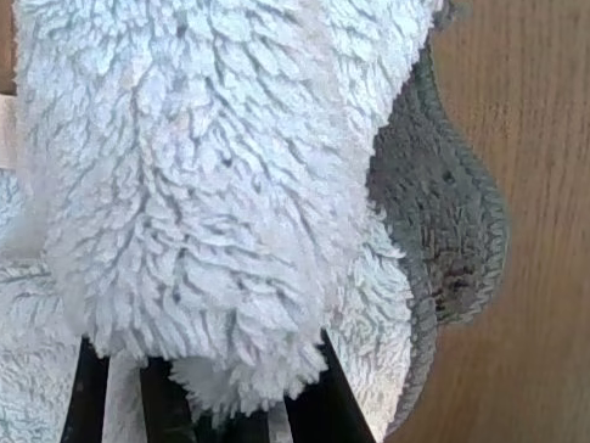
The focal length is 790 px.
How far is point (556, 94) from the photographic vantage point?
467mm

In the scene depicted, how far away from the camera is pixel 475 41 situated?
1.473 ft

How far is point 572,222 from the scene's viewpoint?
492 millimetres

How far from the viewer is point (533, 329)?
1.661 feet

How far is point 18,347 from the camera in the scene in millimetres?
120

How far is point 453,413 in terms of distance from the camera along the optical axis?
1.680 ft

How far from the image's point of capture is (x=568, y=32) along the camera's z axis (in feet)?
1.507

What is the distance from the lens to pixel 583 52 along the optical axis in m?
0.464

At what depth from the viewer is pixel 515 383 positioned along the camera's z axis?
0.515 metres
